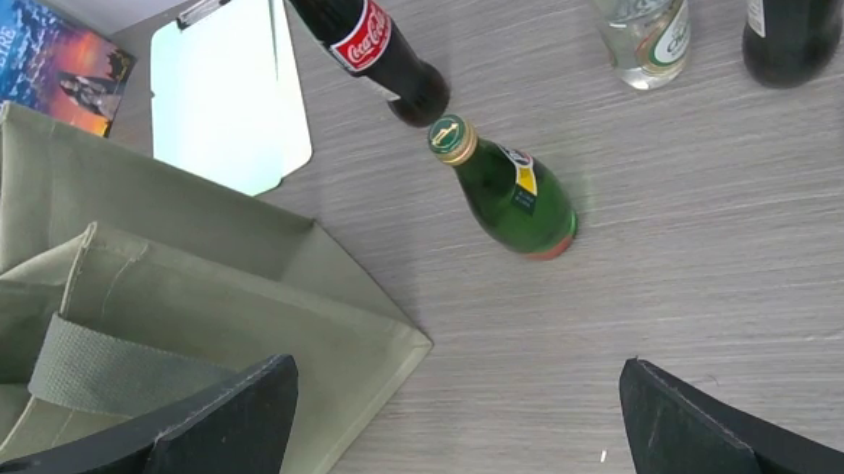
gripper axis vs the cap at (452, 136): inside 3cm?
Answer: nope
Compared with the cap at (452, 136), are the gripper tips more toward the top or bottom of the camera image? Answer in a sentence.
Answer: The gripper tips are nearer the bottom of the camera image than the cap at (452, 136).
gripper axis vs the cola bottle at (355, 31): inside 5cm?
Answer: nope
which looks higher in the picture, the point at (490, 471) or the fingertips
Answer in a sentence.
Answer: In the picture, the fingertips appear higher than the point at (490, 471).
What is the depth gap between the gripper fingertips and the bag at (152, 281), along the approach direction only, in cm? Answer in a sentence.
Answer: Only counting the approach direction, the bag at (152, 281) is forward of the fingertip plane by 12.7cm.
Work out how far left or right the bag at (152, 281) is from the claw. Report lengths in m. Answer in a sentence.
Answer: The lateral move that lines the hand up with the bag at (152, 281) is 0.171m to the left.
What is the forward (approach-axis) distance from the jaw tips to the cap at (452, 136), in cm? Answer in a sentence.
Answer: Projected onto the approach axis, the distance from the fingertips to the cap at (452, 136) comes to 20.7cm.
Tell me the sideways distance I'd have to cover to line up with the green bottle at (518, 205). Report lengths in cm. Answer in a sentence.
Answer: The off-center distance of the green bottle at (518, 205) from the gripper centerline is 3.9cm to the right.
